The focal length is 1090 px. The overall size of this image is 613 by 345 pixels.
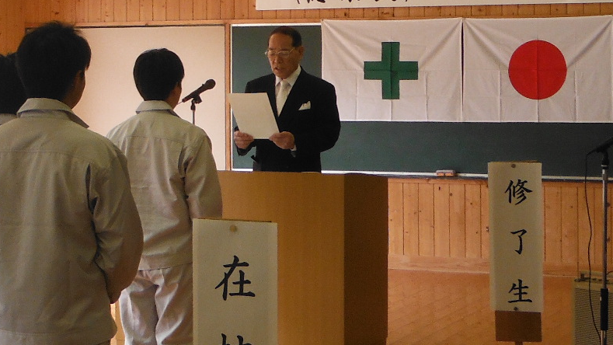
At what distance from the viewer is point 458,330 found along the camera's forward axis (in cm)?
596

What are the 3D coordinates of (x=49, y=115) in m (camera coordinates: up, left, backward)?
(0.14, 0.65, -2.71)

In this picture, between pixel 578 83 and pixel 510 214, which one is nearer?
pixel 510 214

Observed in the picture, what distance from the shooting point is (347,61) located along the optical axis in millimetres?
8262

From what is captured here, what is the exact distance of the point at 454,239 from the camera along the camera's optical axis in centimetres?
810

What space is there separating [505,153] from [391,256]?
1.16 metres

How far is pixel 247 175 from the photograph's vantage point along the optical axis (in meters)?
4.78

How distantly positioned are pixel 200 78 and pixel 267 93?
4.01 metres

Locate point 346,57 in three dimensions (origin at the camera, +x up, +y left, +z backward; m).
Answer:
(0.88, -0.31, -8.27)

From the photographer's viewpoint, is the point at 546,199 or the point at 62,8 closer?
the point at 546,199

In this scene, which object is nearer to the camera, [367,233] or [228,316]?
[228,316]

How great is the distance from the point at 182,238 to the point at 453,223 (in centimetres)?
439

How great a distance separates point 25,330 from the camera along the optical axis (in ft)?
8.85

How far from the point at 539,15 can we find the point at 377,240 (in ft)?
11.2

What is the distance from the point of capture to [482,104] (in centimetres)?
793

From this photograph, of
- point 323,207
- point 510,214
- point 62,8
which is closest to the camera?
point 510,214

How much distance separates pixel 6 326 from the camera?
2.72m

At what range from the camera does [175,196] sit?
13.0 ft

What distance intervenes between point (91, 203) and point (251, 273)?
66cm

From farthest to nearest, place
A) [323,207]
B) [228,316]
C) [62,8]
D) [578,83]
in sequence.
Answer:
1. [62,8]
2. [578,83]
3. [323,207]
4. [228,316]

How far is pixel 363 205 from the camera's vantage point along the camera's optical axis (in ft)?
15.8

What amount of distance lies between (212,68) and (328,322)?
426 cm

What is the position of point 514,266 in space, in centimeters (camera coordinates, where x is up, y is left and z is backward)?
(-32, -70, -374)
